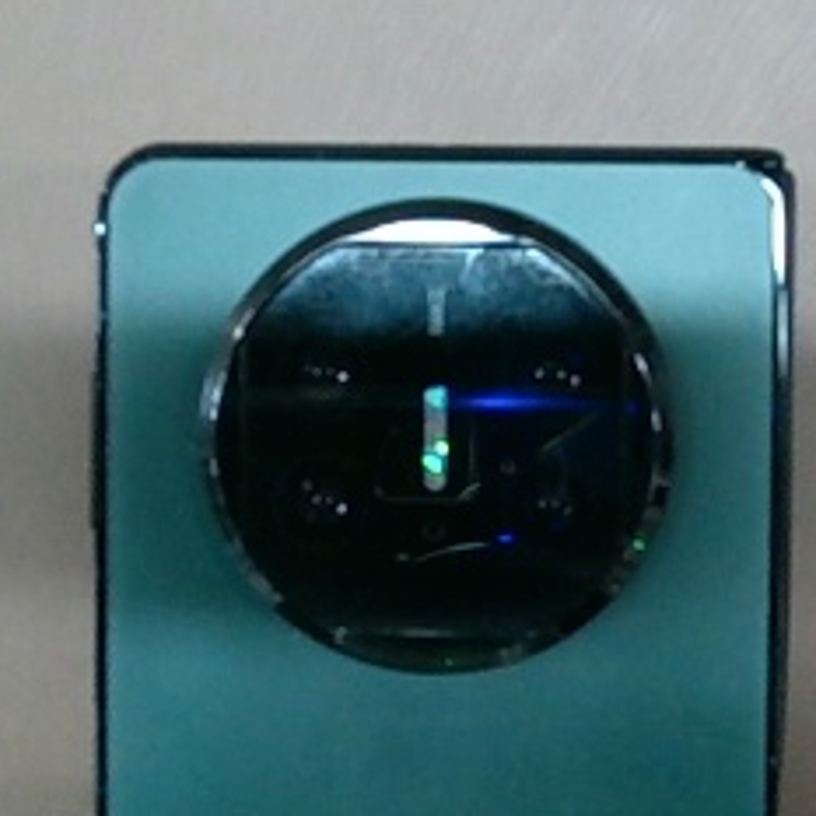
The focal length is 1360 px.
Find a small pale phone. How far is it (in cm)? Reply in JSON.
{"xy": [446, 408], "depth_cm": 12.6}
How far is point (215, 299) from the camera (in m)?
0.132
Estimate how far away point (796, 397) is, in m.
0.156
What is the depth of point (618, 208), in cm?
13.0
